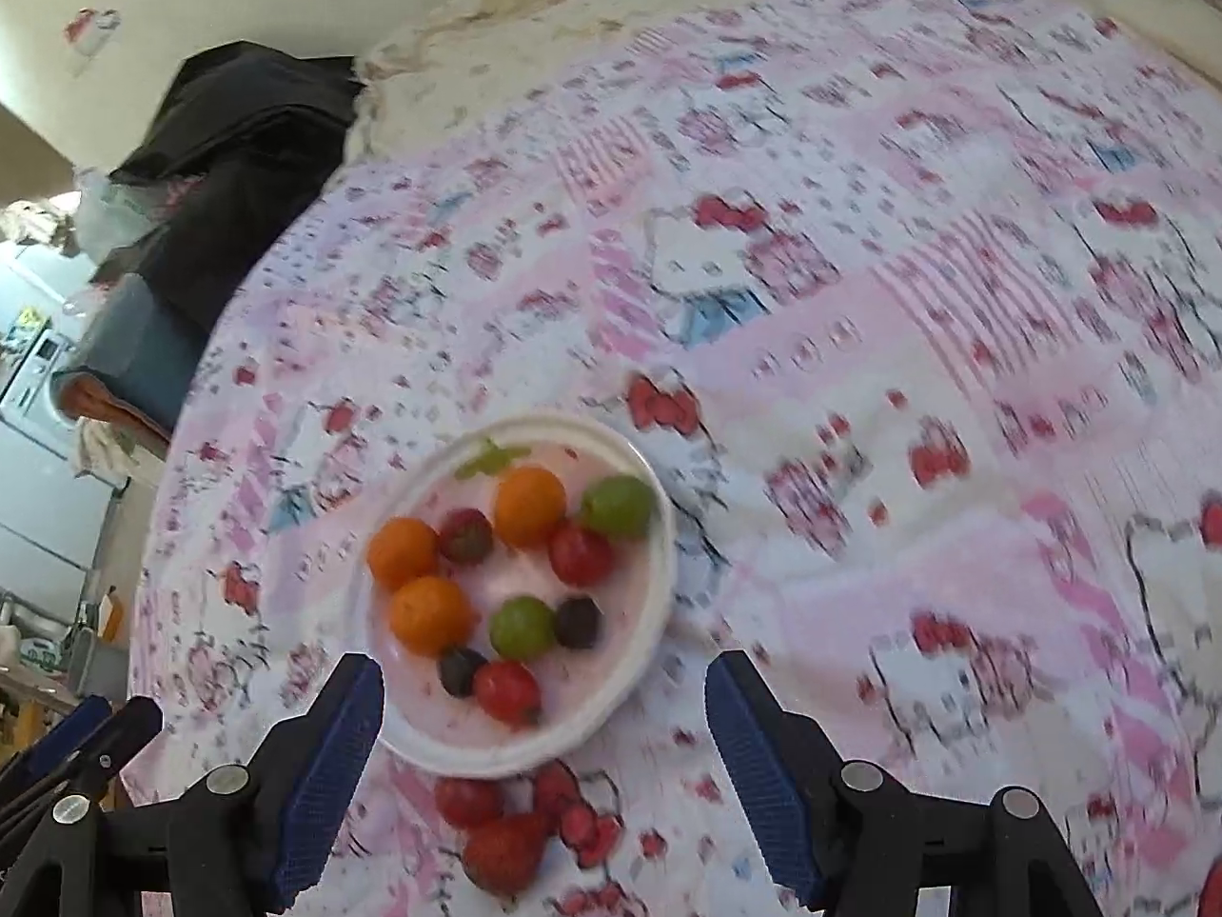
Q: How far off is the dark berry at [575, 619] from whoever took this picture?
A: Roughly 268 mm.
Q: If I'm looking through this camera, how far away is the cherry tomato at [506, 687]?
A: Roughly 259 mm.
Q: The green fruit at [522, 624] width?
A: Roughly 31 mm.
Q: In the actual world, the cherry tomato at [506, 687] is how far from the plate at [448, 735]?
A: Roughly 46 mm.
